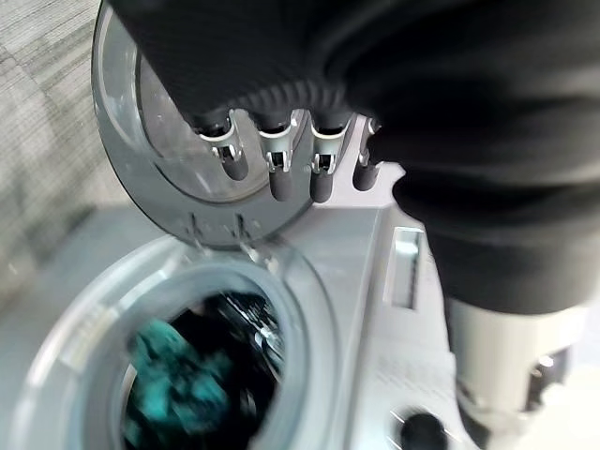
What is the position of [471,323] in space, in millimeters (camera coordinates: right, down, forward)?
(38, 18, 67)

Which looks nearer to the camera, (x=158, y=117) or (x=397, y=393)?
(x=397, y=393)

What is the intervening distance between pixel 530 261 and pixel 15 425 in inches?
22.04

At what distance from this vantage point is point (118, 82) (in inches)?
14.61

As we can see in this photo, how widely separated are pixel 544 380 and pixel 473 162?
0.055m

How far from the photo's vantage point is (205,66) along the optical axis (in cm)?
7.2

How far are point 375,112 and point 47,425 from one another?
52.0 centimetres

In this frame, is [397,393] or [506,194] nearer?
[506,194]

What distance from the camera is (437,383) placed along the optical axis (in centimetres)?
27.5

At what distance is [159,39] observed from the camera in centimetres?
6.9

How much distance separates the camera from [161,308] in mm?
457

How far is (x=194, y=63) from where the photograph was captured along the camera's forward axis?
0.072 m

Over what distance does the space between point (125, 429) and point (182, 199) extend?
0.323 m

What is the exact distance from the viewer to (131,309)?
0.443 m

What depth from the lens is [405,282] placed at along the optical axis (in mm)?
336

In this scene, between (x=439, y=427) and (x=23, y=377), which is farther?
(x=23, y=377)

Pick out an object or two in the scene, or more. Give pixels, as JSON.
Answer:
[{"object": "drum", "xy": [177, 374]}]

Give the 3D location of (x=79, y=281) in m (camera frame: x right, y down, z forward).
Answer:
(-0.355, 0.058, 0.465)
